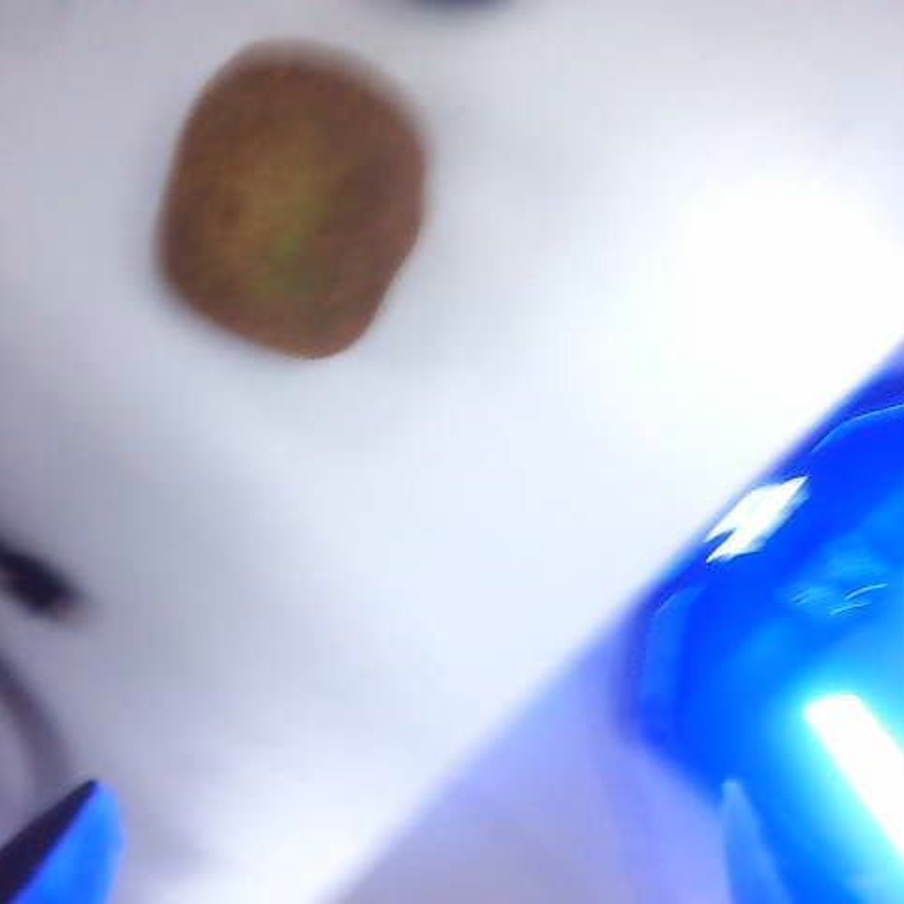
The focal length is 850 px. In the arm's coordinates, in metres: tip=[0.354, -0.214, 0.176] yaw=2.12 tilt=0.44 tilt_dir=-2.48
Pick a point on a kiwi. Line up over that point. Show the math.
Kiwi: at (298, 170)
Where the gripper would land: (491, 553)
Gap right in the picture ≈ -0.039 m
Gap up in the picture ≈ 0.092 m
Picture right, in the arm's axes = (cos(yaw), sin(yaw)) = (cos(2.12), sin(2.12)) = (-0.522, 0.853)
Picture up, in the arm's axes = (-sin(yaw), cos(yaw)) = (-0.853, -0.522)
Move = gap right × picture right + gap up × picture up = -0.039 × (-0.522, 0.853) + 0.092 × (-0.853, -0.522) = (-0.058, -0.081) m
Target = tip + move = (0.354, -0.214) + (-0.058, -0.081) = (0.296, -0.295) m
Distance to move = √((-0.058)² + (-0.081)²) = 0.100 m
Already lined up (within 0.02 m)? 0.100 ≥ 0.02, so no
